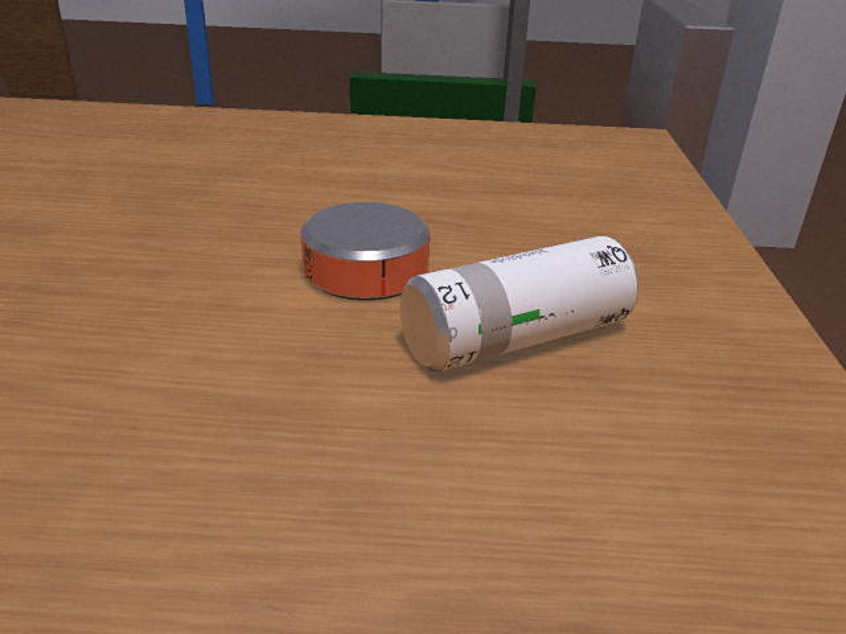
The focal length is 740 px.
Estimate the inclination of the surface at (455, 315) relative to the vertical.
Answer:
38 degrees
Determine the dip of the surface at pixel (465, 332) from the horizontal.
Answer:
74 degrees
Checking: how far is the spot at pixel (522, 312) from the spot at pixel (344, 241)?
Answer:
13.2 centimeters
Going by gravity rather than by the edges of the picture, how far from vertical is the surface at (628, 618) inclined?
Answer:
90 degrees
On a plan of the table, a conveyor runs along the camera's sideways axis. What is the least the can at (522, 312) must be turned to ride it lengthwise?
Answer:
27 degrees
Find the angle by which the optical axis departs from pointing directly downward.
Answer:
58 degrees
